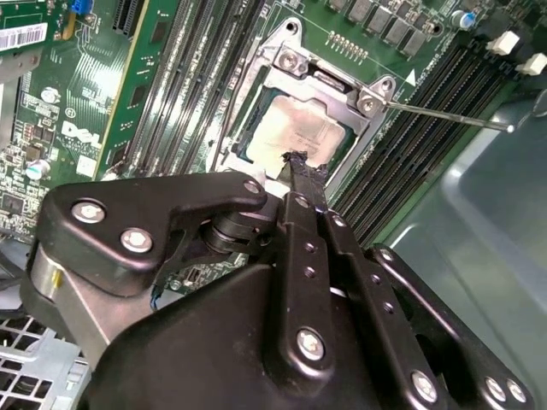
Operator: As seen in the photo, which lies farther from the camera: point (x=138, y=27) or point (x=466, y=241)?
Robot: point (x=466, y=241)
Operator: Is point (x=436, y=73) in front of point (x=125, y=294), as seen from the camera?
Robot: no
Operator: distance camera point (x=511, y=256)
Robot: roughly 148 mm
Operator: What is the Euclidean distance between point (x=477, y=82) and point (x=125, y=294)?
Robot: roughly 186 mm
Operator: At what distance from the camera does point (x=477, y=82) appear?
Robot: roughly 170 mm
